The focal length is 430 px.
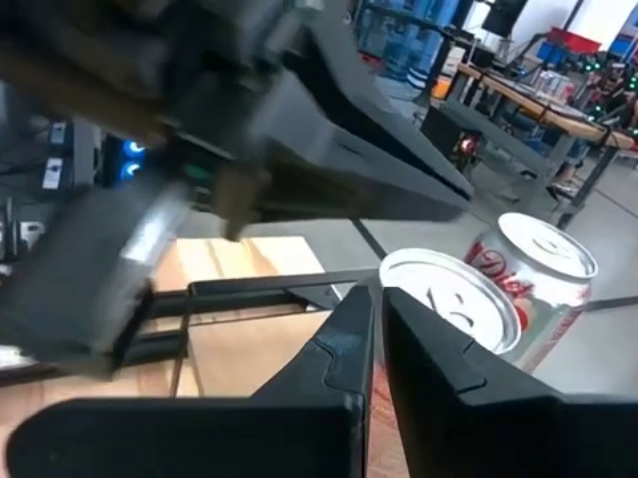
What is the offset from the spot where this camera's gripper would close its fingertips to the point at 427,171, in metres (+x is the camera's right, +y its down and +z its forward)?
(0.019, -0.039, 0.032)

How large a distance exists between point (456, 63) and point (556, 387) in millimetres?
2765

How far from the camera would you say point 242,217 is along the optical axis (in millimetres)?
131

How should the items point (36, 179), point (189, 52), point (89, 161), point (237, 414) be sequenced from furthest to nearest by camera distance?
point (36, 179)
point (89, 161)
point (189, 52)
point (237, 414)

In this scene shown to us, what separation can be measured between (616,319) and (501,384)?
287.4cm

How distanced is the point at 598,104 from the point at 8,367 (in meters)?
3.428

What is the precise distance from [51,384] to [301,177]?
344 mm

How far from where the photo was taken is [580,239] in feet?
10.396

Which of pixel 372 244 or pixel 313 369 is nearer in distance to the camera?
pixel 313 369

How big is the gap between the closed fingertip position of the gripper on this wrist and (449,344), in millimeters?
37

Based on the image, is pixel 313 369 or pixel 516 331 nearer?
pixel 313 369

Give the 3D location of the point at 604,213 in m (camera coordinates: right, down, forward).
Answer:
(2.667, -0.243, 3.855)

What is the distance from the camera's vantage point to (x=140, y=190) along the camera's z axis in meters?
0.104

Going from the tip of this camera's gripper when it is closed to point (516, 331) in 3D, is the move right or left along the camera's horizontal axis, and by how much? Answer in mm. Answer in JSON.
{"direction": "right", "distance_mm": 60}

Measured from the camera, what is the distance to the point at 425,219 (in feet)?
0.479

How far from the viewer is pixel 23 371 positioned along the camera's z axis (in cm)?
35.2

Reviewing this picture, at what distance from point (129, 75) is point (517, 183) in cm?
355.7

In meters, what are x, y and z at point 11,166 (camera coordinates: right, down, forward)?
(-1.100, -0.260, 1.596)

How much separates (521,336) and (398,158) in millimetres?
128

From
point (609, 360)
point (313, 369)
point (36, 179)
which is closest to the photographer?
point (313, 369)

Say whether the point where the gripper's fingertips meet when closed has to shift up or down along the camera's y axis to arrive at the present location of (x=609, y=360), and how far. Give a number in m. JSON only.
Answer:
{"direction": "down", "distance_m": 0.579}

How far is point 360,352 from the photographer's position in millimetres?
70

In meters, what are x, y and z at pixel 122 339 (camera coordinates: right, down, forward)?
(-0.048, 0.024, 0.108)

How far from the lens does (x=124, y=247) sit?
90 millimetres

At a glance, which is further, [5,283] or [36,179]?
[36,179]

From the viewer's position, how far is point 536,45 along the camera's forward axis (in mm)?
3239

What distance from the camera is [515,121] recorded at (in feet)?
10.824
